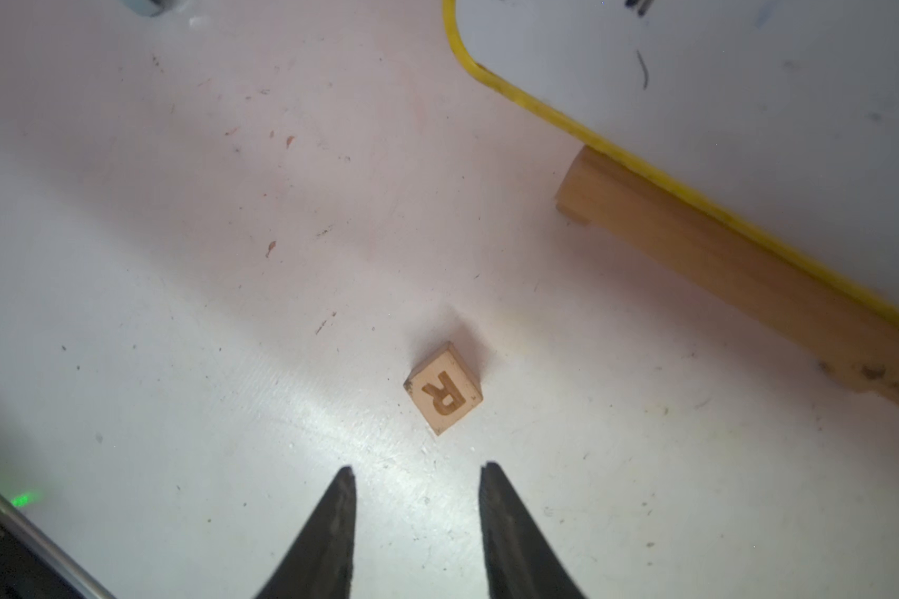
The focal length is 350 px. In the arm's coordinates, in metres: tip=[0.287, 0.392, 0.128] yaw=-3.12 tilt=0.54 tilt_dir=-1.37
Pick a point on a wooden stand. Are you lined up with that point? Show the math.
Wooden stand: at (844, 339)
Going straight down, the gripper lands at: (443, 402)
Gap right in the image ≈ 0.160 m
Gap up in the image ≈ 0.035 m
Image right, in the arm's axes = (cos(yaw), sin(yaw)) = (cos(-3.12), sin(-3.12)) = (-1.000, -0.022)
Image up, in the arm's axes = (-sin(yaw), cos(yaw)) = (0.022, -1.000)
Move = gap right × image right + gap up × image up = 0.160 × (-1.000, -0.022) + 0.035 × (0.022, -1.000) = (-0.159, -0.039) m
Target = tip + move = (0.287, 0.392) + (-0.159, -0.039) = (0.128, 0.353) m
Length of the move = √((-0.159)² + (-0.039)²) = 0.164 m
Lined up (within 0.02 m)? 0.164 ≥ 0.02, so no
